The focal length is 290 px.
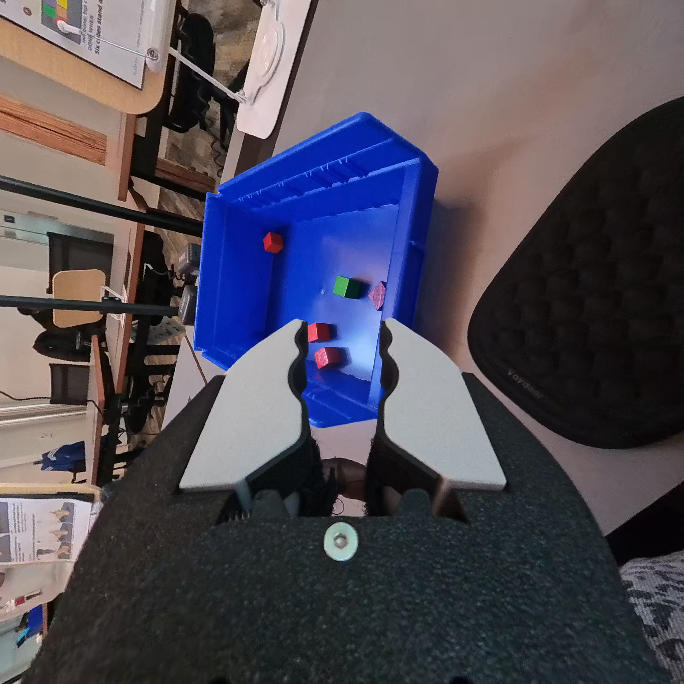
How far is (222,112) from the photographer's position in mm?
1904

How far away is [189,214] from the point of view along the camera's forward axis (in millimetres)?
2935

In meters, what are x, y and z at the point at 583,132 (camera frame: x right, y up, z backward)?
(0.156, 0.135, -0.185)

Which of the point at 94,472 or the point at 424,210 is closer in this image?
the point at 424,210

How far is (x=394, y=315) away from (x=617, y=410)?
0.143 meters

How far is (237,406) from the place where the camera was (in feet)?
0.270

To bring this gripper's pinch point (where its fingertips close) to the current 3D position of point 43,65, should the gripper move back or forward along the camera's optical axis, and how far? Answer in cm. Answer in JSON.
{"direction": "forward", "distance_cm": 20.4}

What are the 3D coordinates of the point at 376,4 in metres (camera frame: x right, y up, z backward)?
(0.038, 0.369, -0.313)

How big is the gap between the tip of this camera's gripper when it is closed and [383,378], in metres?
0.043

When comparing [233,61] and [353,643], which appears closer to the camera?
[353,643]

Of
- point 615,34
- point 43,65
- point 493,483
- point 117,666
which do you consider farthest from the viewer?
point 43,65

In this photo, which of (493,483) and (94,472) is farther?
(94,472)

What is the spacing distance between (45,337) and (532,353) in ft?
16.381

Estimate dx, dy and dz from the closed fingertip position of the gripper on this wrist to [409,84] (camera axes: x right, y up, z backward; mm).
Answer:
(66, 242, -136)

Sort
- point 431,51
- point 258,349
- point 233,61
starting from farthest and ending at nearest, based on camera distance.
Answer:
point 233,61
point 431,51
point 258,349

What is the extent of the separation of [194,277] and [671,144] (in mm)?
1986

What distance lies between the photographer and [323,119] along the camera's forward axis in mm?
374

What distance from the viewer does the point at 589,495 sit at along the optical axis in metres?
0.178

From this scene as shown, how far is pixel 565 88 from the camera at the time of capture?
19.2 cm

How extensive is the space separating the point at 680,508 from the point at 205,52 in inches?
92.19

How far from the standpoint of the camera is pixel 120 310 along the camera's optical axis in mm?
676

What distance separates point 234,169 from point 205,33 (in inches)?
64.02

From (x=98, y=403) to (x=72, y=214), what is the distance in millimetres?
5024

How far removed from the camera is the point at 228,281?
0.413 m

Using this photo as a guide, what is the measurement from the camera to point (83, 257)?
2.079 meters

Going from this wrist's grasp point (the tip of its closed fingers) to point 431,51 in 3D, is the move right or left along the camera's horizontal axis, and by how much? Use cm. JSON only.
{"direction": "right", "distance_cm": 8.2}

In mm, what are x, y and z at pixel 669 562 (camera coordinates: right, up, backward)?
(184, -124, -161)
